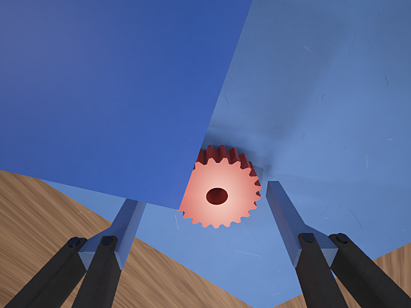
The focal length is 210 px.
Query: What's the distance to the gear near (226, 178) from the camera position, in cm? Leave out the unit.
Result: 12.6
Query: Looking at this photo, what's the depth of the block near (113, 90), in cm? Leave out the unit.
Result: 4.6
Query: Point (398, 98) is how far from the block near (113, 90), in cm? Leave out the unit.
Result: 15.5
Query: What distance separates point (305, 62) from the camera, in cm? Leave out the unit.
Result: 11.3
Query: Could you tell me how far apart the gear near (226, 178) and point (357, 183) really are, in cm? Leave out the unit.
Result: 10.2
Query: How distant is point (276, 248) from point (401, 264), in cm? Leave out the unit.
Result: 12.9
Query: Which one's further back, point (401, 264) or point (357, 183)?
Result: point (401, 264)
